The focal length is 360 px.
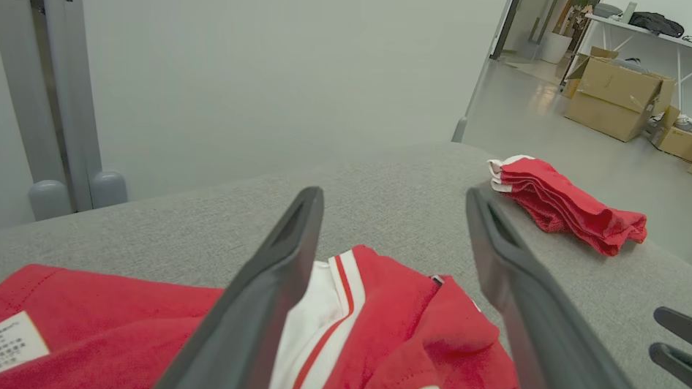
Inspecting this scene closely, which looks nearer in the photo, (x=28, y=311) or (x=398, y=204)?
(x=28, y=311)

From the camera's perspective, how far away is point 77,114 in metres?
0.479

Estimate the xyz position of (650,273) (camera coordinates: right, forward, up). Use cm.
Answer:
(33.9, 36.2, -8.9)

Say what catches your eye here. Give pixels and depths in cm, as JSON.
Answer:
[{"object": "garment", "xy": [99, 344], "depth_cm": 15.8}]

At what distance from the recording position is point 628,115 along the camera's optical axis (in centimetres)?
243.1

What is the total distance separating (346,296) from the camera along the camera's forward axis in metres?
0.210

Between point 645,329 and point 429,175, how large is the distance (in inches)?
10.62

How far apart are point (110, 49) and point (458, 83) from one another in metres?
0.827

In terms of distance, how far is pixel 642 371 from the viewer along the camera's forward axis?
0.243 meters

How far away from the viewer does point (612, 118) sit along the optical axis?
2.458 metres

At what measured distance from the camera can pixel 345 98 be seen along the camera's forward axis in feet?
2.462

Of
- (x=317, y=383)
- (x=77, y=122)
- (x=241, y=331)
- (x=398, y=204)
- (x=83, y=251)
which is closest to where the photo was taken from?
(x=241, y=331)

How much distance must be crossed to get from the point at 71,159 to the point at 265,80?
0.295 m

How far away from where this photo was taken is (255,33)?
0.561 metres

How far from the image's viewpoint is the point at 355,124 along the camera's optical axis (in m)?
0.816

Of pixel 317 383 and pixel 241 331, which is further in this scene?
pixel 317 383

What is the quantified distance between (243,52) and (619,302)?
58.5cm

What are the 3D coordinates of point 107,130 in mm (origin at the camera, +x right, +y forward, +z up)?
(-323, 510, 88)
